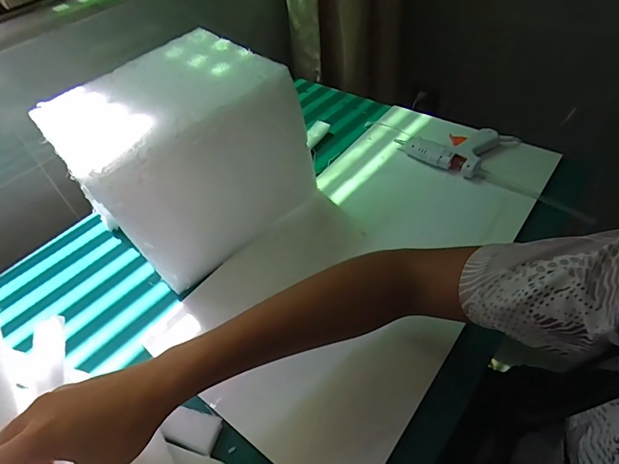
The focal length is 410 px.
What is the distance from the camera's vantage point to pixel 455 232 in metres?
0.577

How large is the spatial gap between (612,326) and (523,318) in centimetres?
5.4

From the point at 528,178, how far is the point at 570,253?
354mm

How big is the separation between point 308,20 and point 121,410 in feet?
2.699

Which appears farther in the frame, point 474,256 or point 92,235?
point 92,235

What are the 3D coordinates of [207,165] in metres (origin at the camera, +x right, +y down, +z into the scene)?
(-0.114, -0.074, 0.453)

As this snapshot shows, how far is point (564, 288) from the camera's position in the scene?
272mm

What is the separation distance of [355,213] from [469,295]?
11.55 inches

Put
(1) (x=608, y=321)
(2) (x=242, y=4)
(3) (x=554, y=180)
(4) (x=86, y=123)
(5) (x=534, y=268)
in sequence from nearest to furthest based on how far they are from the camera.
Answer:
1. (1) (x=608, y=321)
2. (5) (x=534, y=268)
3. (4) (x=86, y=123)
4. (3) (x=554, y=180)
5. (2) (x=242, y=4)

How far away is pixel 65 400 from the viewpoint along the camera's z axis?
0.282m

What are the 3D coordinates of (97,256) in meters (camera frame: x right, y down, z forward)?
(-0.307, 0.035, 0.588)

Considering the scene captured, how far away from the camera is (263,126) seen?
18.73 inches

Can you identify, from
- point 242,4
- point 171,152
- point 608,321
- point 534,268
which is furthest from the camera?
point 242,4

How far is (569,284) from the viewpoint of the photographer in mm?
269

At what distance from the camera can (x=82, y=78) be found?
779mm

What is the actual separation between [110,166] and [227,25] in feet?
3.206

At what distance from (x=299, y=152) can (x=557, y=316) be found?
352mm

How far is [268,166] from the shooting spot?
513mm

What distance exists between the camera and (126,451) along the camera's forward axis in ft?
0.954

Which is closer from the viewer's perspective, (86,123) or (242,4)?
(86,123)

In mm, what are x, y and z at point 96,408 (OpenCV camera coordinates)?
(-147, 122, 281)

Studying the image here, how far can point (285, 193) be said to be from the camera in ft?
1.799

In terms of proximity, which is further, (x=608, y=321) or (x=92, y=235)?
(x=92, y=235)
